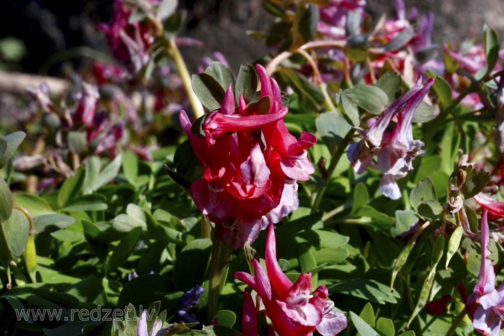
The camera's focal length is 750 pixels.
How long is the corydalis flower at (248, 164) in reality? 4.1 cm.
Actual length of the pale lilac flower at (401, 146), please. 3.2 cm.
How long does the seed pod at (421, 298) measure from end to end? 2.4 cm.
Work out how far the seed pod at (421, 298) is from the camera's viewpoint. 18.7 cm.
